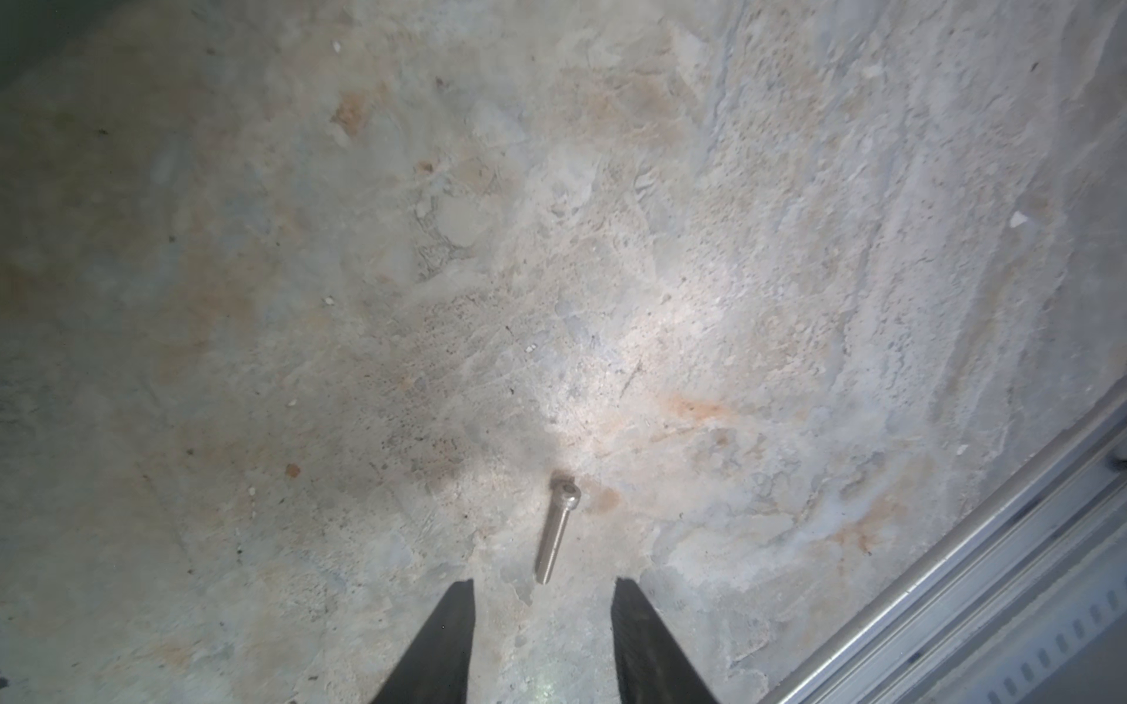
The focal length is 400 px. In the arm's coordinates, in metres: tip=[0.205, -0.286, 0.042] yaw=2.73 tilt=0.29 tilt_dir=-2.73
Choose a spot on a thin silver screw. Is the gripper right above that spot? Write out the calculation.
Thin silver screw: pixel (565, 494)
Going straight down, the gripper lands at: (524, 508)
Gap right in the image: about 0.012 m
Gap up in the image: about 0.005 m
Image right, in the arm's axes = (cos(yaw), sin(yaw)) = (cos(2.73), sin(2.73)) = (-0.916, 0.400)
Image up, in the arm's axes = (-sin(yaw), cos(yaw)) = (-0.400, -0.916)
Move = gap right * image right + gap up * image up = 0.012 * (-0.916, 0.400) + 0.005 * (-0.400, -0.916) = (-0.013, 0.000) m
Target = tip + move = (0.205, -0.286) + (-0.013, 0.000) = (0.192, -0.286) m
Length of the move = sqrt((-0.013)^2 + 0.000^2) = 0.013 m
Lined up (within 0.02 m)? 0.013 < 0.02, so yes
